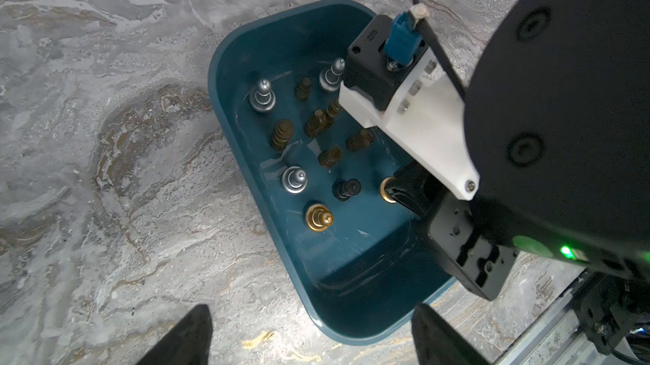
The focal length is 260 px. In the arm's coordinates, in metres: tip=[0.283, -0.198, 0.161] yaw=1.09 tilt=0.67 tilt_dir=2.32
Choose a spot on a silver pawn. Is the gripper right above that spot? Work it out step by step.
Silver pawn: at (262, 99)
Going straight down, the gripper lands at: (274, 260)
Gap right in the picture ~ -0.014 m
Gap up in the picture ~ 0.137 m
Picture right, in the arm's axes = (cos(yaw), sin(yaw)) = (cos(1.09), sin(1.09)) = (0.462, 0.887)
Picture up, in the arm's axes = (-sin(yaw), cos(yaw)) = (-0.887, 0.462)
Move = gap right * picture right + gap up * picture up = -0.014 * (0.462, 0.887) + 0.137 * (-0.887, 0.462) = (-0.128, 0.051) m
Target = tip + move = (0.283, -0.198) + (-0.128, 0.051) = (0.155, -0.147) m
Distance to move = sqrt((-0.128)**2 + 0.051**2) = 0.138 m
Lined up (within 0.02 m)? 0.138 >= 0.02, so no
